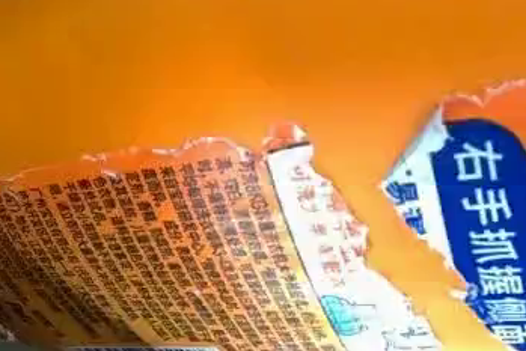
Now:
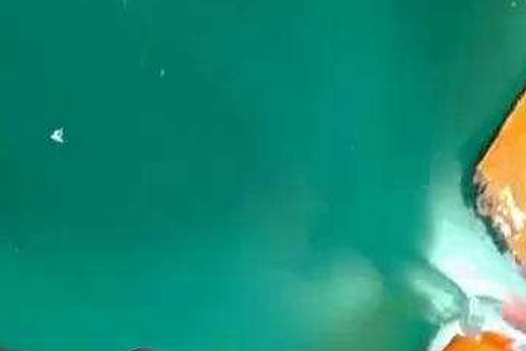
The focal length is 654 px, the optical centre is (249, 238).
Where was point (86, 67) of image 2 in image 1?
out of view
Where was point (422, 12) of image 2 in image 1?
out of view
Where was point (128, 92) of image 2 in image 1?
out of view
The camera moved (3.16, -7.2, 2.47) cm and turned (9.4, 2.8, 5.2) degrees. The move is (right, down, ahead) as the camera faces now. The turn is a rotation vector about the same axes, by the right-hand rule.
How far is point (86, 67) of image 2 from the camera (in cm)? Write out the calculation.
Same point in image 1: out of view, so can't triangulate
Depth ~ 22.4 cm
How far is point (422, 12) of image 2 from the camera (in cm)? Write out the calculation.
Same point in image 1: out of view, so can't triangulate
Depth ~ 32.4 cm
